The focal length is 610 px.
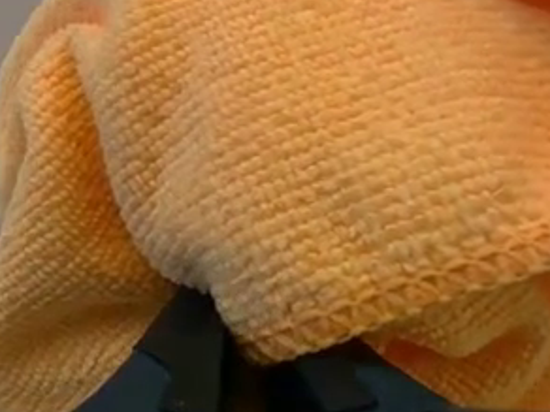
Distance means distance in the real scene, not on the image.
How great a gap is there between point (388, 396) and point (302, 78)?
4.3 cm

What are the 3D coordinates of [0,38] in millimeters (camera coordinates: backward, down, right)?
(-317, -93, -151)

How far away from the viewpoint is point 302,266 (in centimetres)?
7.7

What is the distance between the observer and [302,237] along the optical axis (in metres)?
0.079

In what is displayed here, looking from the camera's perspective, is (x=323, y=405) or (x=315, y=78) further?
(x=315, y=78)

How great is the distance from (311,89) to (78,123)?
38 mm

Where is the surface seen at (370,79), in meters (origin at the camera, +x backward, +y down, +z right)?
(-0.087, -0.017, 0.013)

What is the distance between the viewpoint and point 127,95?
3.49 inches

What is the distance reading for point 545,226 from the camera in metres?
0.081

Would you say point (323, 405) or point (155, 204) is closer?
point (323, 405)

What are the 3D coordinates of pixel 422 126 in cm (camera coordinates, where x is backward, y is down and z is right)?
(-8.4, -1.0, 1.9)

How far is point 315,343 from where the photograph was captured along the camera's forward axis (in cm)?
7.7

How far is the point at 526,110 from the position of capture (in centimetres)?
9.0

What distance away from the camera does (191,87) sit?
0.287 ft

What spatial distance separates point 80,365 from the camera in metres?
0.097

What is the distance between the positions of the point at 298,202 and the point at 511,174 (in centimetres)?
2.7

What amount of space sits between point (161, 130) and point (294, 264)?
1.12 inches

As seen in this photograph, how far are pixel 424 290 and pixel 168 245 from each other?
0.034 metres

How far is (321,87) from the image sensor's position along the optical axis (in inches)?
3.37

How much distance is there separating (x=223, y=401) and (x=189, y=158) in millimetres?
34

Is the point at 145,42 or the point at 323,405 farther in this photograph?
the point at 145,42
